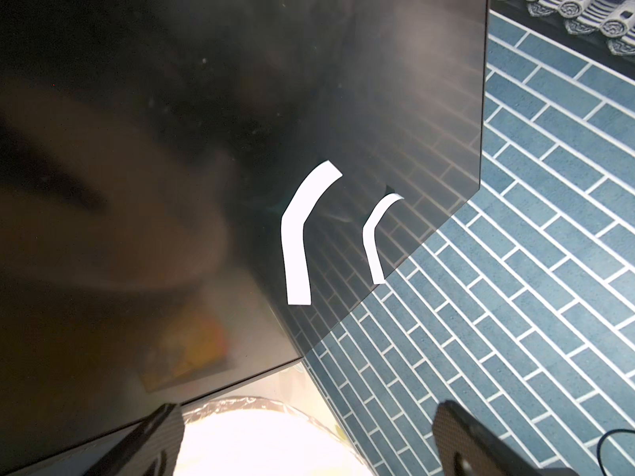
From the camera's viewpoint, the closer of the surface at (360, 377) and the surface at (507, 361) is the surface at (507, 361).
The straight-line distance between the surface at (360, 377) and the surface at (375, 191) is 61.4 centimeters.
Going straight from the surface at (14, 275) to the surface at (509, 209) covers 66.1 centimeters.
